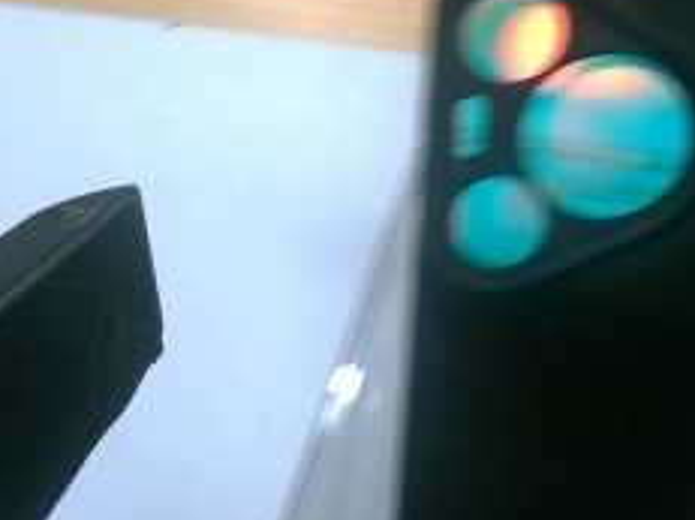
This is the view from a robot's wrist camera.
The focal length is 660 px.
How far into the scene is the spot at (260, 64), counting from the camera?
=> 0.277 metres.
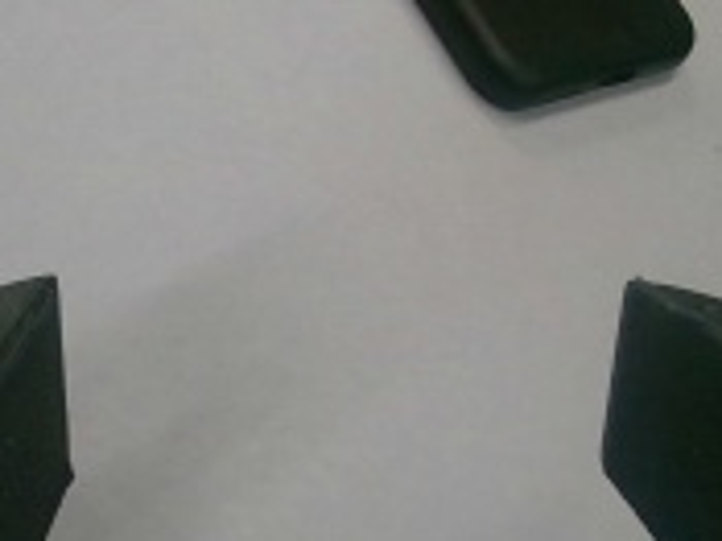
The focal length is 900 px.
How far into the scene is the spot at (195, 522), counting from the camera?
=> 0.144 metres.
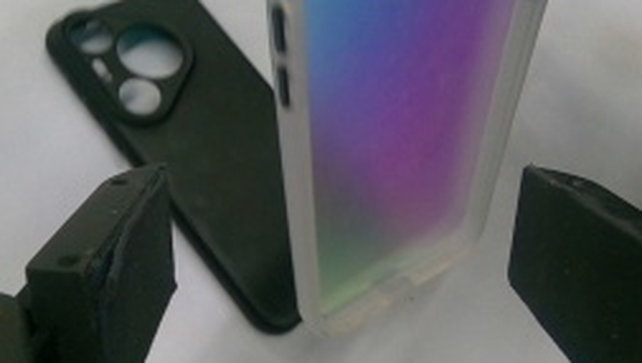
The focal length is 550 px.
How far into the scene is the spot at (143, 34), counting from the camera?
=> 0.251 metres.
